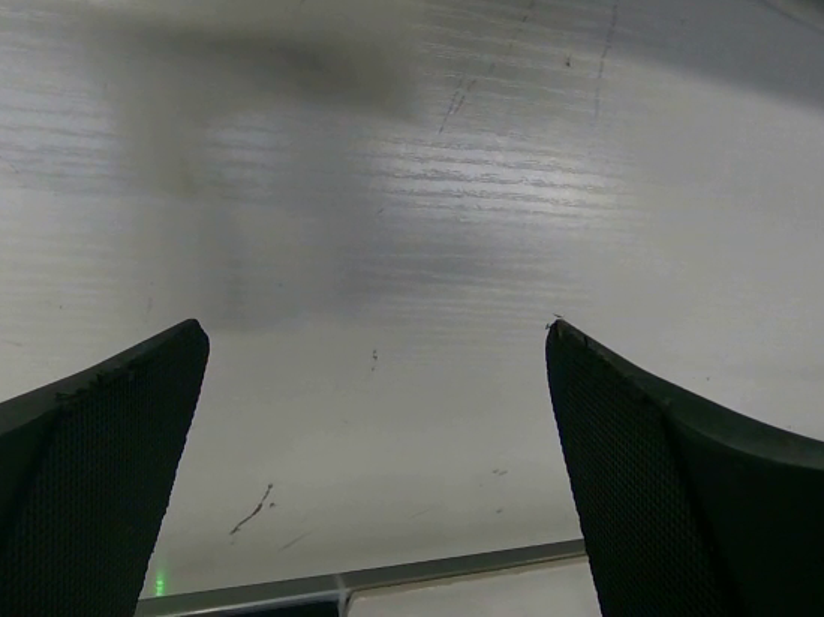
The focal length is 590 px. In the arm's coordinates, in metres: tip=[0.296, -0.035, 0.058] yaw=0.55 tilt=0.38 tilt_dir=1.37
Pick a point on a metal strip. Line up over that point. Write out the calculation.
Metal strip: pixel (330, 587)
Where the gripper would land: (336, 228)
Gap right in the image ≈ -0.014 m
Gap up in the image ≈ -0.239 m
Image right, in the arm's axes = (cos(yaw), sin(yaw)) = (cos(0.55), sin(0.55)) = (0.853, 0.523)
Image up, in the arm's axes = (-sin(yaw), cos(yaw)) = (-0.523, 0.853)
Move = gap right × image right + gap up × image up = -0.014 × (0.853, 0.523) + (-0.239) × (-0.523, 0.853) = (0.113, -0.211) m
New position = tip + move = (0.296, -0.035) + (0.113, -0.211) = (0.409, -0.246) m
Distance to move = √(0.113² + (-0.211)²) = 0.239 m
Lined up before the move (within 0.02 m)? 0.239 ≥ 0.02, so no
